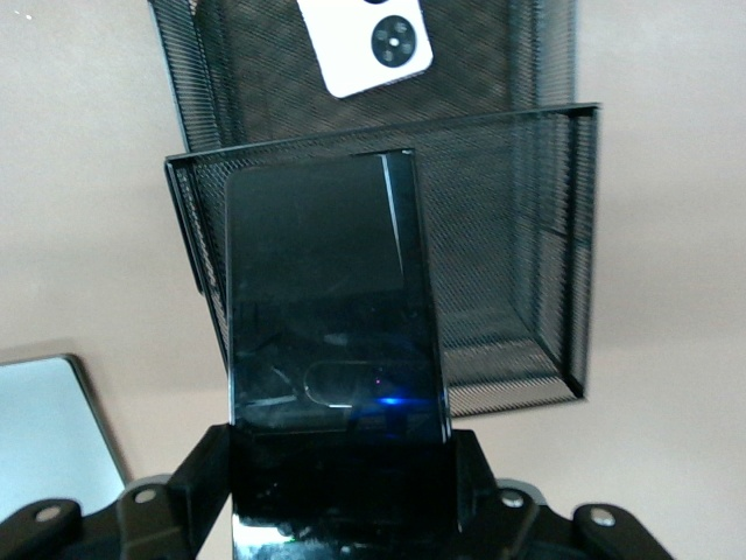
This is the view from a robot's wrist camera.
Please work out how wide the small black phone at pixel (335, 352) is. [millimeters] It measures about 70 millimeters.
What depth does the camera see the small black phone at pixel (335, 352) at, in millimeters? Depth: 153 millimeters.
